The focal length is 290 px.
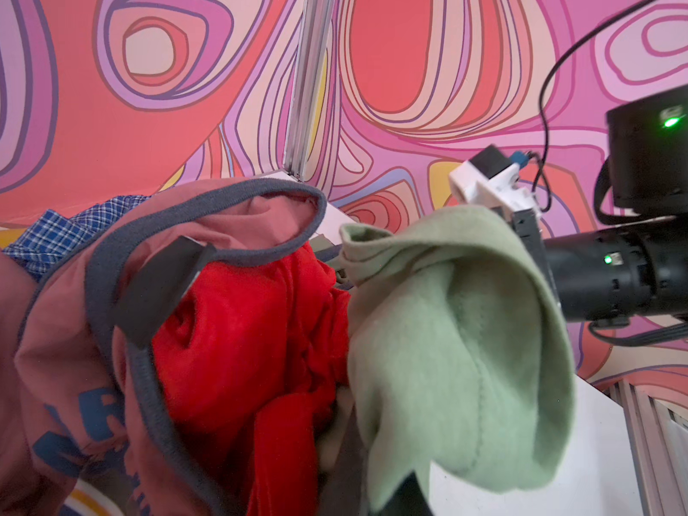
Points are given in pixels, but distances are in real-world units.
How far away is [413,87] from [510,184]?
1.102ft

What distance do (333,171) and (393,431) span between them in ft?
2.028

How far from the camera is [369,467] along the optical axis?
65 millimetres

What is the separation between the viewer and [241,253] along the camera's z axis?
126mm

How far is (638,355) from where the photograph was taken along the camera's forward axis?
16.43 inches

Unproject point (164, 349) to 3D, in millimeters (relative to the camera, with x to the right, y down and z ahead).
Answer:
(-63, 30, 110)

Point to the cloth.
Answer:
(447,340)

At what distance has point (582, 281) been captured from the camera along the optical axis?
16.2 cm

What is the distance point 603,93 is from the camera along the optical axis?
0.332 meters

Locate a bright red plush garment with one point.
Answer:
(240, 321)

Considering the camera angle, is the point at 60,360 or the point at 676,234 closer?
the point at 60,360

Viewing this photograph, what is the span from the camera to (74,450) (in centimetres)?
13.3

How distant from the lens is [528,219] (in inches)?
6.57

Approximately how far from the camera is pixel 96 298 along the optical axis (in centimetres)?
11.9

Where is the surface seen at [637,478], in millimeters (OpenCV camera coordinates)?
(369, 259, 331)

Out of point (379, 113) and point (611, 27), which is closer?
point (611, 27)

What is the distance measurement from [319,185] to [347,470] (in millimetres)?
654

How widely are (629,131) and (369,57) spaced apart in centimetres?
45.2

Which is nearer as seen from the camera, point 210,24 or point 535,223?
point 535,223
